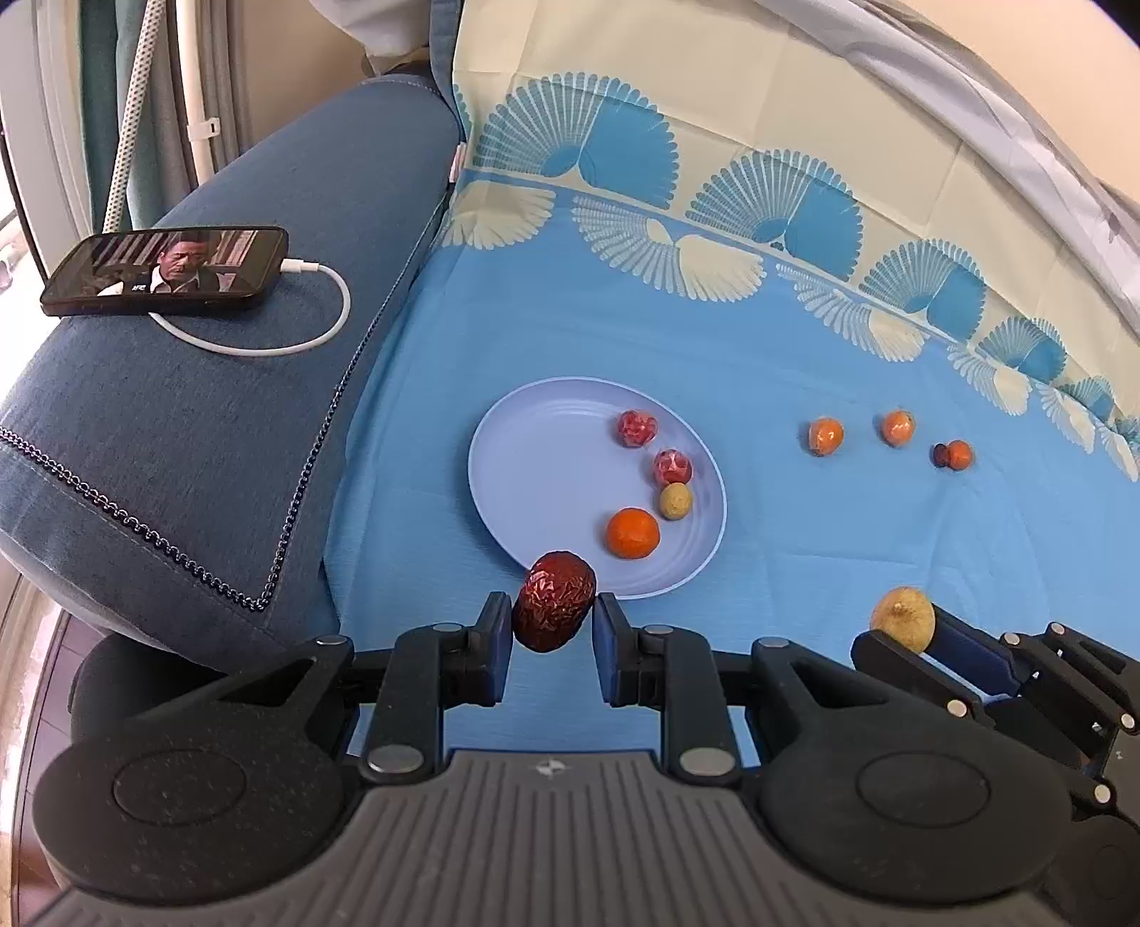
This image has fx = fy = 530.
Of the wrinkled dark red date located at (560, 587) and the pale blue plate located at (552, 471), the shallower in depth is the wrinkled dark red date.
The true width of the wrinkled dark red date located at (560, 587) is 1.9 cm.
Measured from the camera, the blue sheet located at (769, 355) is 56.4 cm away.
